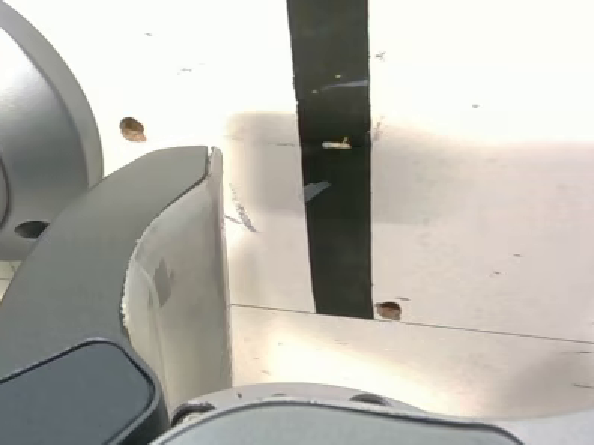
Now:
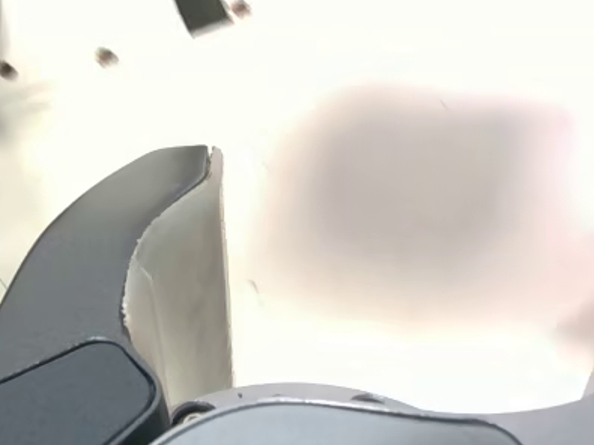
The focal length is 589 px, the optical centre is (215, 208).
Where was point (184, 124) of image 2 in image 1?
[272, 374]
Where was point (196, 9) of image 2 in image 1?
[334, 295]
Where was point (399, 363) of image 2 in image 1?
out of view
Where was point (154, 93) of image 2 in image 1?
[250, 341]
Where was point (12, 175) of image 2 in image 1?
hidden
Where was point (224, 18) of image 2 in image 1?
[364, 313]
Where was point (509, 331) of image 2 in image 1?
out of view
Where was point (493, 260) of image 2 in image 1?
out of view
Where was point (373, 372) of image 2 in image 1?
out of view
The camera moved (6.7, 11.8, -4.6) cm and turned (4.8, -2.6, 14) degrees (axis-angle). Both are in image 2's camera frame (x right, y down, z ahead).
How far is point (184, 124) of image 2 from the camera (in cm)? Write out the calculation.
Match in image 1: (272, 374)
Lens distortion: small
With the camera's turn undone = (272, 374) rotated by (-4.8, 2.6, -14) degrees = (347, 407)
Disparity in y = 407 - 124 = 283 px
Pixels from centre = 407 - 208 = 199 px
Depth = (focal length * move down - pixels from centre * move ahead) / disparity = (589 * 11.8 - 199 * (-4.6)) / 283 = (6950.2 - (-915.4)) / 283 = 7865.6 / 283 = 27.8 cm
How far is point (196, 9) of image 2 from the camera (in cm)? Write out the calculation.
Match in image 1: (334, 295)
Lens distortion: small
With the camera's turn undone = (334, 295) rotated by (-4.8, 2.6, -14) degrees = (388, 311)
Disparity in y = 311 - 9 = 302 px
Pixels from centre = 311 - 208 = 103 px
Depth = (focal length * move down - pixels from centre * move ahead) / disparity = (589 * 11.8 - 103 * (-4.6)) / 302 = (6950.2 - (-473.8)) / 302 = 7424 / 302 = 24.6 cm
